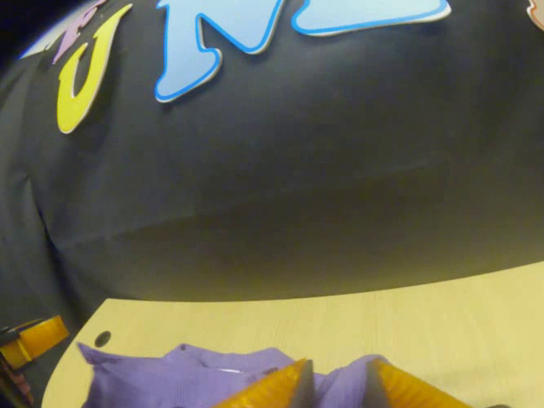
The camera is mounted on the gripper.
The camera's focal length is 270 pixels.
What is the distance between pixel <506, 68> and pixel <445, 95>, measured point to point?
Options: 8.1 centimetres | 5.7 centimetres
8.1 centimetres
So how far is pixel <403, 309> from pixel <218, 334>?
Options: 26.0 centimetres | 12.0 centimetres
26.0 centimetres
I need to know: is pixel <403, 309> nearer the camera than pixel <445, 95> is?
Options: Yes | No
No
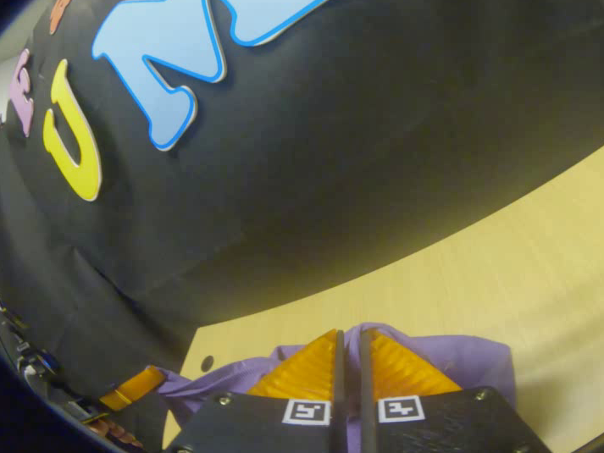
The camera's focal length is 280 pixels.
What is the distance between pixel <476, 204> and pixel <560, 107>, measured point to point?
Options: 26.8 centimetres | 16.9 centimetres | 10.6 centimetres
16.9 centimetres
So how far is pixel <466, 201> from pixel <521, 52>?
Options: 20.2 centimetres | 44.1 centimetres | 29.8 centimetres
20.2 centimetres
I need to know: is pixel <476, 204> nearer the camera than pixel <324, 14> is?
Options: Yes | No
No
